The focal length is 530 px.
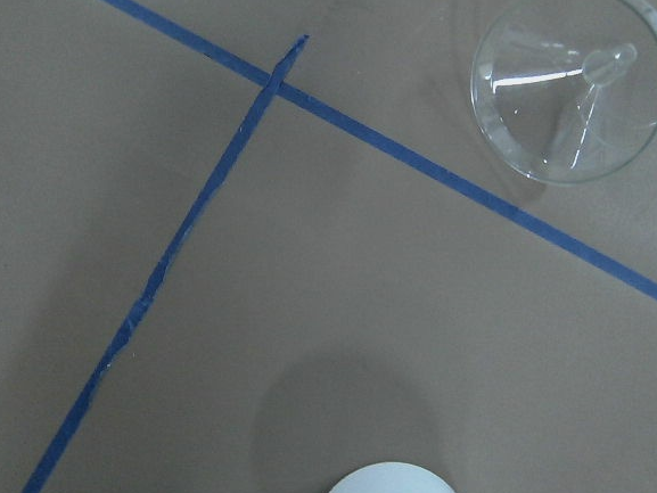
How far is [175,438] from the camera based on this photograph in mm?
328

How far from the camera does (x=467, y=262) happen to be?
1.111ft

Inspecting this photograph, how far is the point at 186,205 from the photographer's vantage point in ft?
1.122

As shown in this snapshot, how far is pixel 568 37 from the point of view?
1.155 feet

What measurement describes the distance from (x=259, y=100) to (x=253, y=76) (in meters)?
0.017

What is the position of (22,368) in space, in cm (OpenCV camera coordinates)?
(-19.1, 7.6, 33.2)

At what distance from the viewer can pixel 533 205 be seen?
0.342 metres

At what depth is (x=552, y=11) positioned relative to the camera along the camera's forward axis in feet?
1.161

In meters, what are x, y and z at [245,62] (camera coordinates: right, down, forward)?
(-0.055, -0.121, 0.351)

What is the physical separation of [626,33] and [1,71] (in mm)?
416

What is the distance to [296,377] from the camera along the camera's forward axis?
1.090 ft

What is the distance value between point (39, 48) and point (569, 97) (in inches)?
13.84

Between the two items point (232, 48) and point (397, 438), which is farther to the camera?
point (232, 48)

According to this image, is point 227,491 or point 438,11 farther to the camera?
point 438,11

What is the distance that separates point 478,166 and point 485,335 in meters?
0.109

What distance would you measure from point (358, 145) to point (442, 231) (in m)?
0.079

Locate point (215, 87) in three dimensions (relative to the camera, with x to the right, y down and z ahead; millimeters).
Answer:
(-74, -104, 350)

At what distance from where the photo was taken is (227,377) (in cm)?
33.2

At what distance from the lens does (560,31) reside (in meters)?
0.353

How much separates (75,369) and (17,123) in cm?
16.4
